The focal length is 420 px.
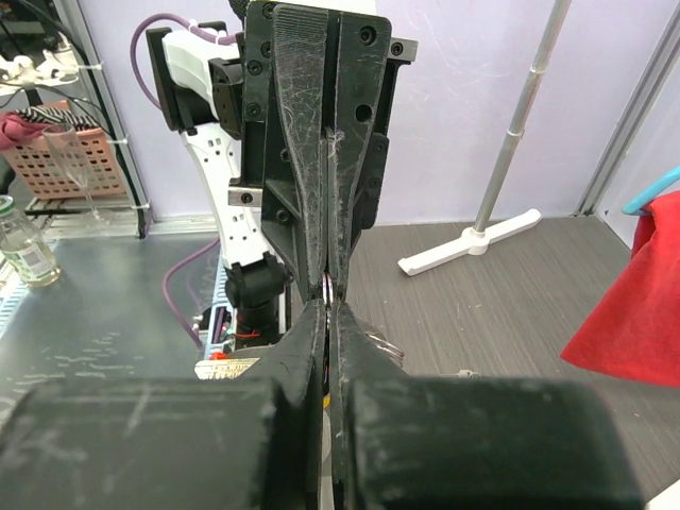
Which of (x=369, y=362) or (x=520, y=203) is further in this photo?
(x=520, y=203)

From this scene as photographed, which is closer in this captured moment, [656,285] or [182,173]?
[656,285]

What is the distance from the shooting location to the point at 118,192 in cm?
94.7

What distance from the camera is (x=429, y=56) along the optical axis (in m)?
0.747

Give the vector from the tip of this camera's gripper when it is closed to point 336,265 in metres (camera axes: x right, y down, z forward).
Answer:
(0.003, -0.016, 0.002)

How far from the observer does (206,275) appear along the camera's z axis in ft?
2.590

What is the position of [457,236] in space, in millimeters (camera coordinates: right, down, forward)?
(261, -50, 885)

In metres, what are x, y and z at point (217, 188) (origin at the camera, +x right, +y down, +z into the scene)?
(-0.157, -0.095, 0.558)

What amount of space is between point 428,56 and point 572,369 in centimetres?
58.2

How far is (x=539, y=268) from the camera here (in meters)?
0.816

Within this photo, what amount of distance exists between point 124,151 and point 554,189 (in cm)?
92.5

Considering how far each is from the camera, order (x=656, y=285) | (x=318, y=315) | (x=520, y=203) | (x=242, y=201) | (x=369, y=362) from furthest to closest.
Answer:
1. (x=520, y=203)
2. (x=656, y=285)
3. (x=242, y=201)
4. (x=318, y=315)
5. (x=369, y=362)

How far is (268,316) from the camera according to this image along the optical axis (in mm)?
670

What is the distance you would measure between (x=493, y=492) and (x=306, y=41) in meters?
0.173

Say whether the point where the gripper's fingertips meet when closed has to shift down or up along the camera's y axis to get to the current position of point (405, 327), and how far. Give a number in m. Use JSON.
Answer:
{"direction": "down", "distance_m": 0.097}

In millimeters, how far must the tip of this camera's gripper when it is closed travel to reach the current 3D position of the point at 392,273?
661

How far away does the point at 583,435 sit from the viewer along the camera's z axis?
3.2cm

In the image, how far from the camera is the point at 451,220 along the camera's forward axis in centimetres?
100.1

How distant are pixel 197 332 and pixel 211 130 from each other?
333 millimetres

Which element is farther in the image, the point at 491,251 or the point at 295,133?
the point at 491,251

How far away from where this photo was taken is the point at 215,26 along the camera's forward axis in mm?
471

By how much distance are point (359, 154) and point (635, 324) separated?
0.430m

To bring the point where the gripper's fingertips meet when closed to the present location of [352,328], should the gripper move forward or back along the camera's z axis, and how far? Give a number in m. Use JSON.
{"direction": "back", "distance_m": 0.038}

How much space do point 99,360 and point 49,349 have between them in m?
0.091

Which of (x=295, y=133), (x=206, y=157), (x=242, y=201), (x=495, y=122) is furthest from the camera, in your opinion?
(x=495, y=122)

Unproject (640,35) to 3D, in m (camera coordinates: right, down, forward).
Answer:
(0.552, -0.405, 0.746)

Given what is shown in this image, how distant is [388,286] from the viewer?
0.775 m
